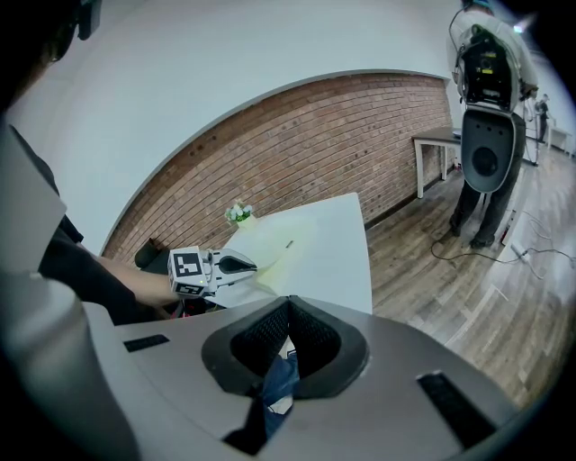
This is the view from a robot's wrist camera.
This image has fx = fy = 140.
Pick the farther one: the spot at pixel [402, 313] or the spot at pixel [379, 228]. The spot at pixel [379, 228].
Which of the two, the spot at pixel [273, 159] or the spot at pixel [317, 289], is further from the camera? The spot at pixel [273, 159].
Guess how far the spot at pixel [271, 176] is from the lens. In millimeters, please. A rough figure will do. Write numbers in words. Nine hundred seventy-three millimetres.
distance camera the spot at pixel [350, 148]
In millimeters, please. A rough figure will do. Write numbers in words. Nine hundred seventy millimetres.
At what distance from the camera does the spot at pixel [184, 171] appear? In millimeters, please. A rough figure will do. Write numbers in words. Eight hundred twelve millimetres.
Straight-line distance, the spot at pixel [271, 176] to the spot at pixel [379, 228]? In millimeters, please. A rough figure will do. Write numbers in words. One thousand two hundred twenty-nine millimetres.
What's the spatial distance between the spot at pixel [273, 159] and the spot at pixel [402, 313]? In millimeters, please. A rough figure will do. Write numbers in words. One thousand four hundred twenty-seven millimetres.
